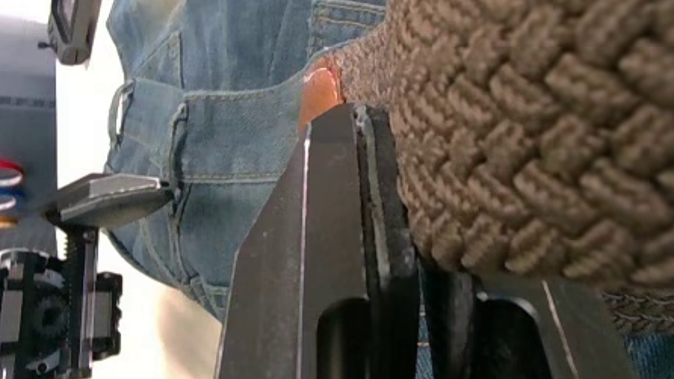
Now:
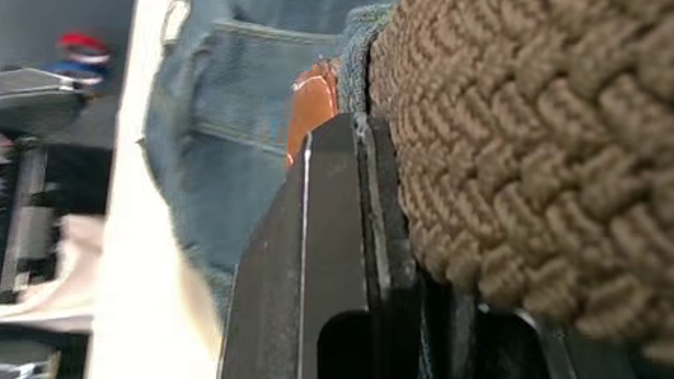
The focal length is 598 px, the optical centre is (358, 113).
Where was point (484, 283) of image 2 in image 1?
on the gripper
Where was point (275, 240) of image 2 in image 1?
on the gripper
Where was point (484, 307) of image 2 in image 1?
on the gripper
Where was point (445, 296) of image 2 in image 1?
on the gripper
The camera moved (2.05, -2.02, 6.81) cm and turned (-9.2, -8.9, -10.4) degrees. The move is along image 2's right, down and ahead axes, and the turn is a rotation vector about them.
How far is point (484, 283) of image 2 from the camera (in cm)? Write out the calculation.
Same point in image 1: it moves with the camera, so can't triangulate
Depth ≈ 5.7 cm
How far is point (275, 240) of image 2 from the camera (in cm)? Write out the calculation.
Same point in image 1: it moves with the camera, so can't triangulate
Depth ≈ 6.5 cm
